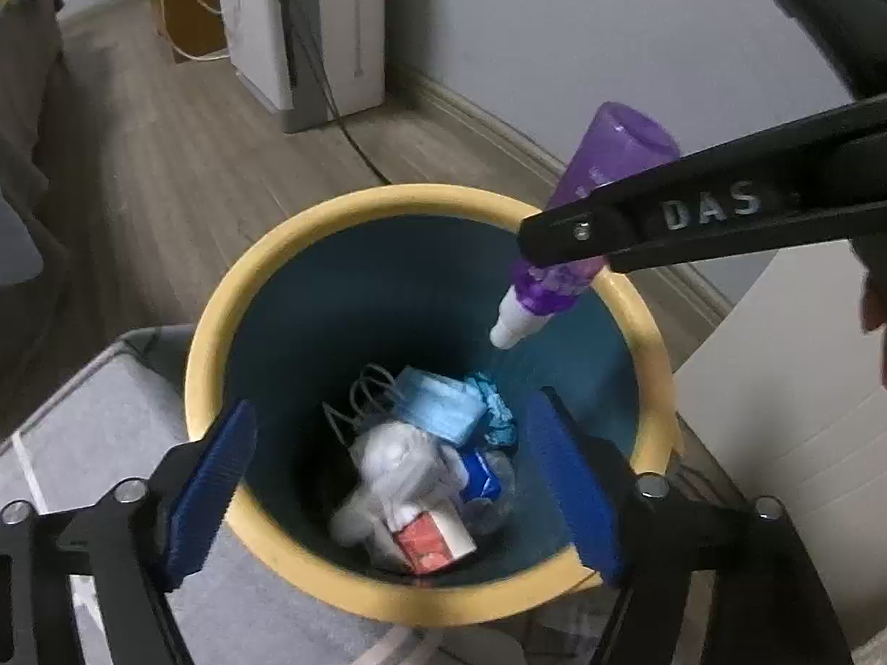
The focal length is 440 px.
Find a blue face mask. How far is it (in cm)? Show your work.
Pixel: (447, 409)
Edges: (395, 383), (478, 422)
Size in pixels = √((478 − 395)² + (422 − 383)²) = 92 px
Actual size ≈ 8.1 cm
Distance = focal length × actual size / size in pixels = 440 × 8.1 / 92 = 38.7 cm
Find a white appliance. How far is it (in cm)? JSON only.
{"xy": [303, 22], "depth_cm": 66.3}
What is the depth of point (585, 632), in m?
0.300
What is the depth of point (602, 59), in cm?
49.2
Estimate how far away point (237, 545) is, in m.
0.177
